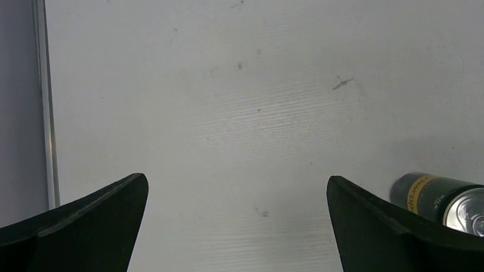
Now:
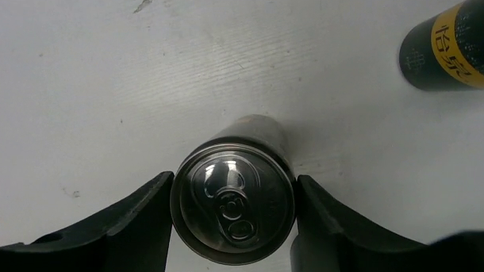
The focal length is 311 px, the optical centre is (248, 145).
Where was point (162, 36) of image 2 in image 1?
[351, 107]
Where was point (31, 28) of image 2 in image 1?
[256, 91]
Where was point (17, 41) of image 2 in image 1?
[244, 99]
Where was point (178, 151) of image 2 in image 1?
hidden
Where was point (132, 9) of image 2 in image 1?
[332, 87]
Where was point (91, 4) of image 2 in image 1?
[303, 80]
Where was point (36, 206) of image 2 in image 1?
[231, 219]
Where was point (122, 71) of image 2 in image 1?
[318, 128]
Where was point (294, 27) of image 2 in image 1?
[451, 112]
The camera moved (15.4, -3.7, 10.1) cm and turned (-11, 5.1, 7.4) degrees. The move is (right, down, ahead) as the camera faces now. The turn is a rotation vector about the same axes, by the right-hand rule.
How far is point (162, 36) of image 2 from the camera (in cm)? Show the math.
Match in image 1: (351, 107)
Lens distortion: small
Without the rotation = (351, 107) rotated by (11, -5.1, -7.4) degrees = (315, 34)
Parallax in x = 315 - 162 = 153 px
Pixels from centre = 315 - 248 = 67 px
Depth = (focal length · move right - pixels from centre · move ahead) / parallax = (311 · 15.4 - 67 · 10.1) / 153 = (4789.4 - 676.7) / 153 = 4112.7 / 153 = 26.9 cm
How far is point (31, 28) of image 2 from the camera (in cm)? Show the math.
Match in image 1: (256, 91)
Lens distortion: small
Without the rotation = (256, 91) rotated by (11, -5.1, -7.4) degrees = (217, 28)
Parallax in x = 217 - 31 = 186 px
Pixels from centre = 217 - 248 = -31 px
Depth = (focal length · move right - pixels from centre · move ahead) / parallax = (311 · 15.4 - (-31) · 10.1) / 186 = (4789.4 - (-313.1)) / 186 = 5102.5 / 186 = 27.4 cm
